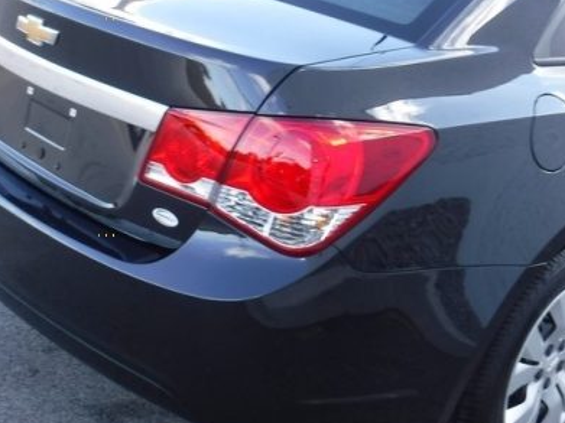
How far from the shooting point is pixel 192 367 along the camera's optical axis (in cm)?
239

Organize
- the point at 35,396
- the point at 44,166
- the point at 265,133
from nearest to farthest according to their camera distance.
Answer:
the point at 265,133, the point at 44,166, the point at 35,396

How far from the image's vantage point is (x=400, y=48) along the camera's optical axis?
252 cm

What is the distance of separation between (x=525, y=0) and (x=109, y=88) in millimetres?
1087

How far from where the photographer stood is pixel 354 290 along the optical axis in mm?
2317

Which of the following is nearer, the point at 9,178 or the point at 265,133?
the point at 265,133

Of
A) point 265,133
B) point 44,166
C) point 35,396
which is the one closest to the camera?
point 265,133

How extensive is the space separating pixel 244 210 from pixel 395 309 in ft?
1.32

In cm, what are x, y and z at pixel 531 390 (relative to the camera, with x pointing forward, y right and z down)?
(287, 67, 48)

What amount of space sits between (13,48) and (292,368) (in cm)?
112

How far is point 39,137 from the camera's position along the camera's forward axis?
8.94 ft

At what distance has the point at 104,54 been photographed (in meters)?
2.50

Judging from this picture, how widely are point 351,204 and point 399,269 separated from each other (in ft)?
0.64

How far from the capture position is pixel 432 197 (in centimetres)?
237

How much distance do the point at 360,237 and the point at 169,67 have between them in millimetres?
568

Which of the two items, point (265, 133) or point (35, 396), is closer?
point (265, 133)

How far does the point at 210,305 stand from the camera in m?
2.32

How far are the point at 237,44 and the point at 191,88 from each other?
168 mm

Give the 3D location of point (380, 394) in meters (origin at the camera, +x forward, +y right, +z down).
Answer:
(2.47, 0.23, 0.42)

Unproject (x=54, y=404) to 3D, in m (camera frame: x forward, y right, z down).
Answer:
(3.20, -0.65, 0.56)

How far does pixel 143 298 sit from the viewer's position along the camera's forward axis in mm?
2406

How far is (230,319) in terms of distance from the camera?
2.31 metres

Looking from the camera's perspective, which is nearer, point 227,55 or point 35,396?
point 227,55
